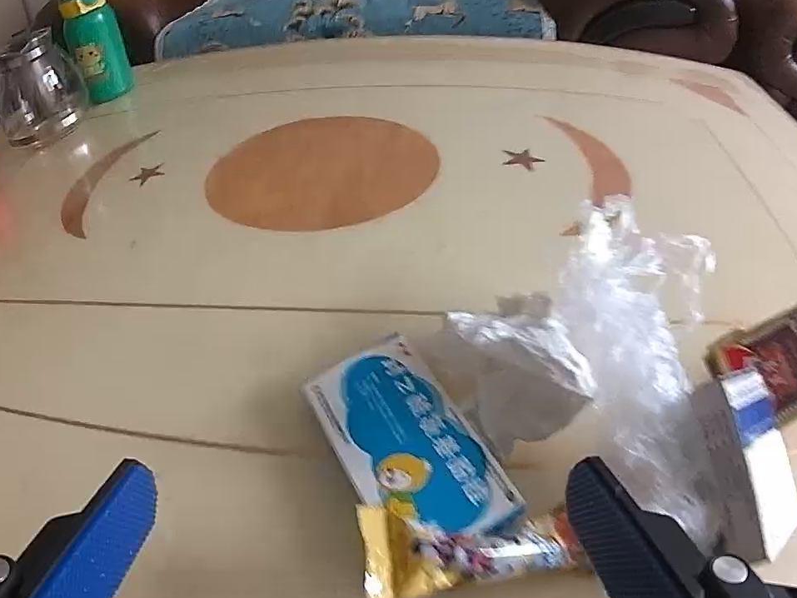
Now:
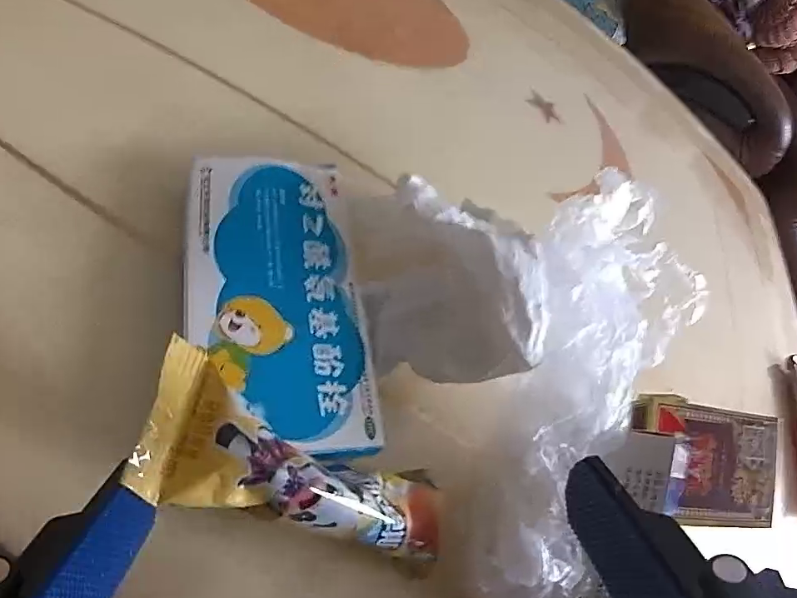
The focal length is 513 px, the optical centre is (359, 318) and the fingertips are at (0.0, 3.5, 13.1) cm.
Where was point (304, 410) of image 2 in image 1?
[462, 508]
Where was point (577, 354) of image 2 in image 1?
[622, 366]
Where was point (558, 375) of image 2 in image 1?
[614, 389]
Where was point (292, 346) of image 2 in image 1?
[434, 473]
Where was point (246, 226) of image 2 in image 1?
[363, 412]
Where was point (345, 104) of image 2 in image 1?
[376, 271]
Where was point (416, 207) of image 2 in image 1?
[462, 336]
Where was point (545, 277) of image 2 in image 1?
[566, 336]
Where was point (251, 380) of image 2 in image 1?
[419, 507]
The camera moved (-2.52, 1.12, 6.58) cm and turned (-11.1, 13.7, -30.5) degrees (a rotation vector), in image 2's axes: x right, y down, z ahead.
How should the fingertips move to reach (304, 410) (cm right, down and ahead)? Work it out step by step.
Match in image 1: (462, 508)
Lens distortion: small
With the camera's turn undone = (462, 508) rotated by (11.1, -13.7, 30.5) degrees = (262, 398)
Parallax in x = 262 - 304 = -42 px
Pixels from centre = 262 - 359 = -97 px
Depth = (focal length × move right - pixels from centre × move ahead) / parallax = (513 × (-2.52) - (-97) × 6.58) / (-42) = (-1292.76 - (-638.26)) / (-42) = -654.5 / (-42) = 15.6 cm
Right of the camera = (x - centre x) × depth / focal length = (304 - 359) × 15.6 / 513 = -1.7 cm
Down from the camera = (y - centre y) × depth / focal length = (410 - 318) × 15.6 / 513 = 2.8 cm
From the fingertips = (right, down, depth) - fingertips = (-1.7, 2.8, 15.6) - (0.0, 3.5, 13.1) = (-1.7, -0.7, 2.5) cm
Would the fingertips close on that exact spot? no
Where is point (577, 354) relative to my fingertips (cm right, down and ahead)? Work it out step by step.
Match in image 1: (622, 366)
Lens distortion: large, but it has little effect on this depth
With the camera's turn undone = (622, 366) rotated by (11.1, -13.7, 30.5) degrees = (454, 355)
Parallax in x = 454 - 577 = -123 px
Pixels from centre = 454 - 359 = 95 px
Depth = (focal length × move right - pixels from centre × move ahead) / parallax = (513 × (-2.52) - 95 × 6.58) / (-123) = (-1292.76 - 625.1) / (-123) = -1917.86 / (-123) = 15.6 cm
Right of the camera ≈ 7.1 cm
Down from the camera ≈ 1.2 cm
From the fingertips = (right, down, depth) - fingertips = (7.1, 1.2, 15.6) - (0.0, 3.5, 13.1) = (7.1, -2.3, 2.5) cm
Would the fingertips close on that exact spot? no
